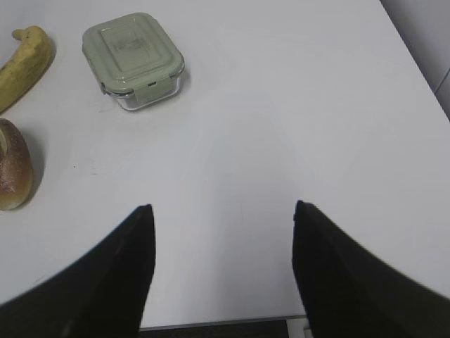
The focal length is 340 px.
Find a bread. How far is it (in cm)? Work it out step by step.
Location: (16, 169)
Endpoints: (16, 129), (16, 206)
Span in pixels = 206 − 129 = 77 px
True span ≈ 9.0 cm
Distance = focal length × true span / span in pixels = 340 × 9.0 / 77 = 39.7 cm
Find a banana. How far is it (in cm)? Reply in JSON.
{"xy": [30, 60], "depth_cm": 48.1}
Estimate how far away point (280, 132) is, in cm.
43.9
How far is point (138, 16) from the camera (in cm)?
48.1
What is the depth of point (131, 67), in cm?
42.5
